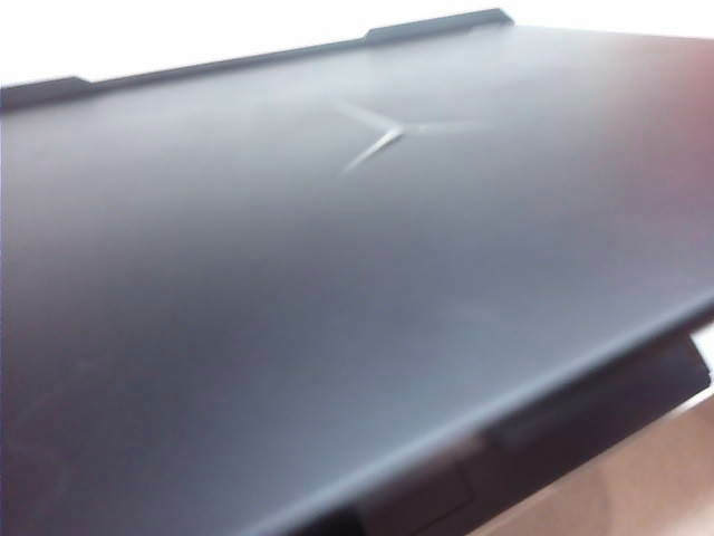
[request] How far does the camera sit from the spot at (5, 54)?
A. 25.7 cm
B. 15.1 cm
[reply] A
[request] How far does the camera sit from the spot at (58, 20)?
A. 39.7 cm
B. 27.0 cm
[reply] B
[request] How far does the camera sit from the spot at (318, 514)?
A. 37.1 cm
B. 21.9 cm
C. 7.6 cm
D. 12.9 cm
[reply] C
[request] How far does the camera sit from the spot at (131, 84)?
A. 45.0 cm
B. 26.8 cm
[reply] B
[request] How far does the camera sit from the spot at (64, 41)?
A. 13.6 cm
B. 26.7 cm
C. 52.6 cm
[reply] B
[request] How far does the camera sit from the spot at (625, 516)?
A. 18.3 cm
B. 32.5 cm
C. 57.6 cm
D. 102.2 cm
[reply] D
